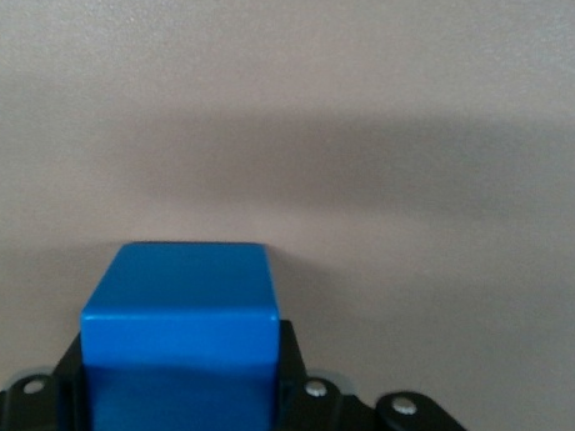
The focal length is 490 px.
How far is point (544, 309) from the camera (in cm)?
16.4
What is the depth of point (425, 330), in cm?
16.8
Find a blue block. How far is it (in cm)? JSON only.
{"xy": [180, 317], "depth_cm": 12.3}
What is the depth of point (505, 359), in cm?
16.9
